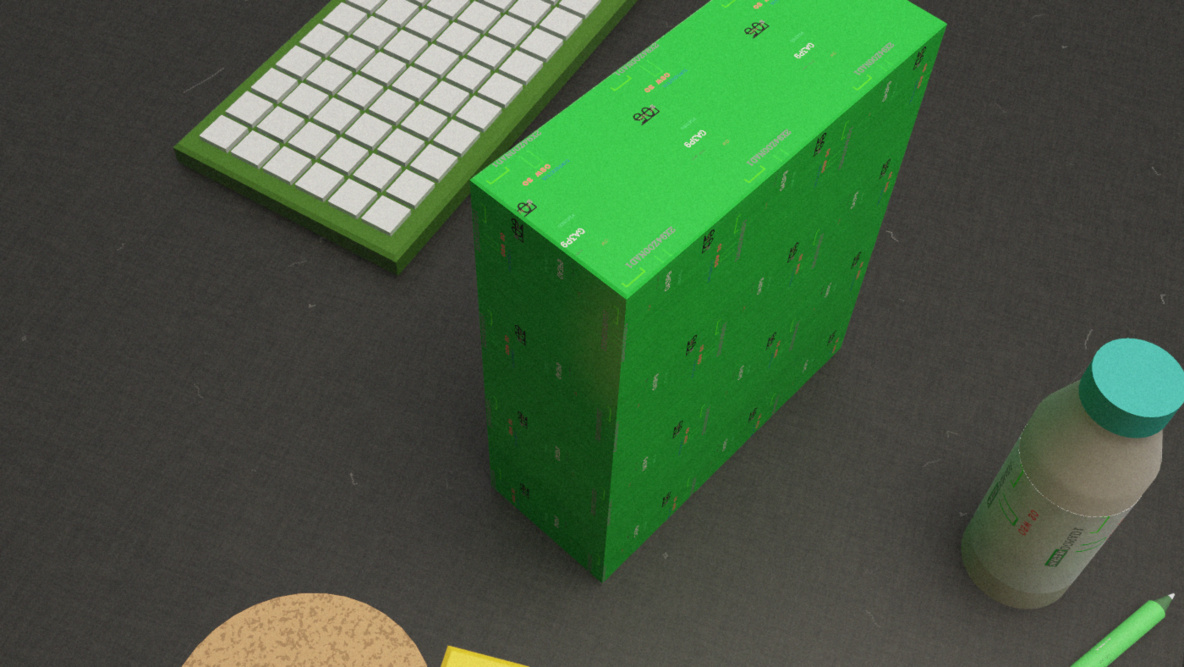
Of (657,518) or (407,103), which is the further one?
(407,103)

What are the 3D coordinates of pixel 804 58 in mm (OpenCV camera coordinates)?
(67, -87, 417)

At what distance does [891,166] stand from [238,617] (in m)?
0.297

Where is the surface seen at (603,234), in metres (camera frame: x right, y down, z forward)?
(0.003, -0.028, 0.373)

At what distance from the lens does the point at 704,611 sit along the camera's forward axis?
51.2 centimetres

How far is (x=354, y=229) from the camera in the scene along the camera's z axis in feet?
1.959

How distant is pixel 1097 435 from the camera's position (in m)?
0.428

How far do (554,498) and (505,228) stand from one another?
0.471 ft

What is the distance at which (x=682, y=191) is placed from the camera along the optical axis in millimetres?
383

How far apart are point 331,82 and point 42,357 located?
0.189m

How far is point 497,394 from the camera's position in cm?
47.3

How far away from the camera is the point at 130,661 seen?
0.493 meters

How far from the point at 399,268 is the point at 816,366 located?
0.192 m

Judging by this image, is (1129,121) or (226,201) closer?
(226,201)

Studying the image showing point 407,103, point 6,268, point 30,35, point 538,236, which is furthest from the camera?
point 30,35

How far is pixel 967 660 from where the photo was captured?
0.503 metres

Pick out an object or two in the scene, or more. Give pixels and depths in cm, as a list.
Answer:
- box (685, 254): 37.5 cm

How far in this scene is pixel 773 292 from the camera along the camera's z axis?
1.507ft
